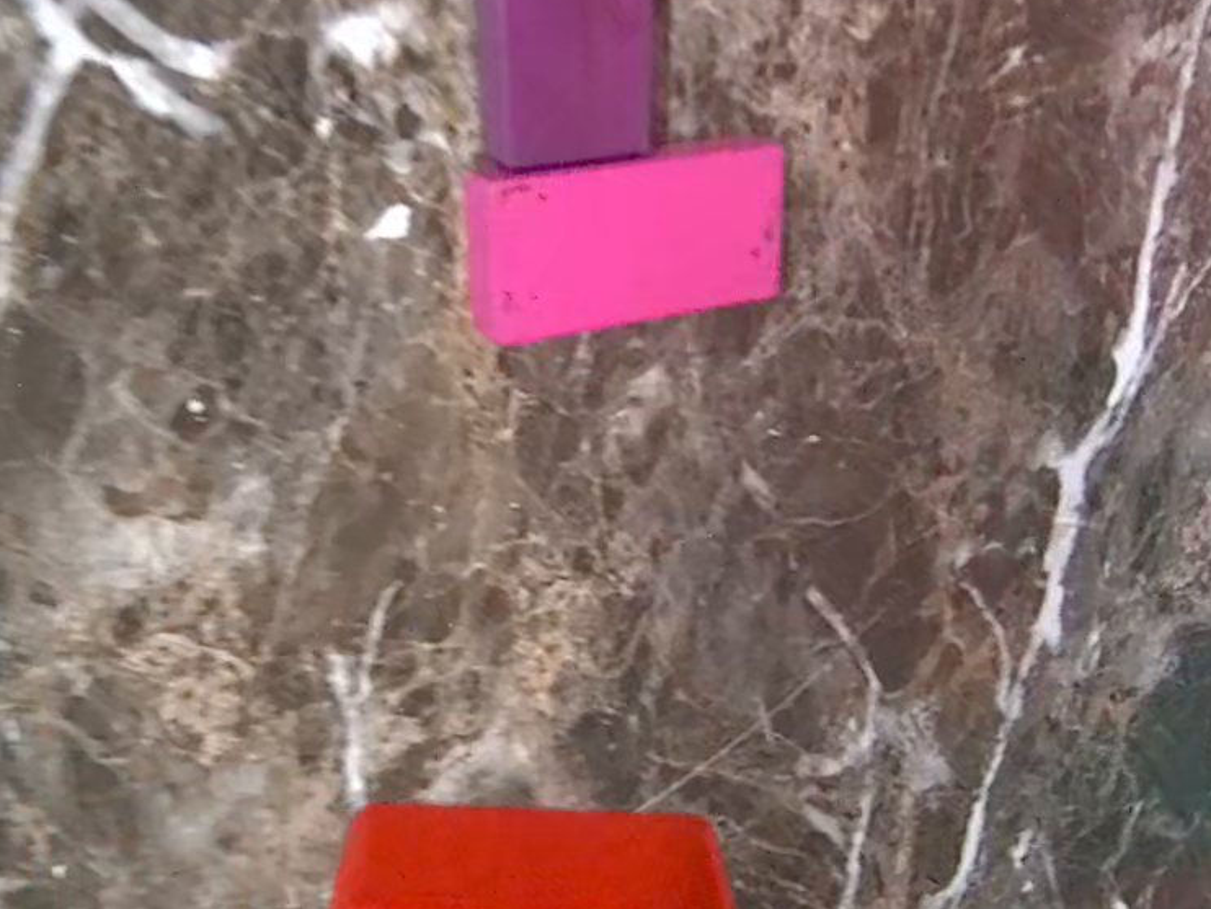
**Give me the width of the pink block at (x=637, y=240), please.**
approx. 1.1 inches

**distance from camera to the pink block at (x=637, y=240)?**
approx. 8.1 inches

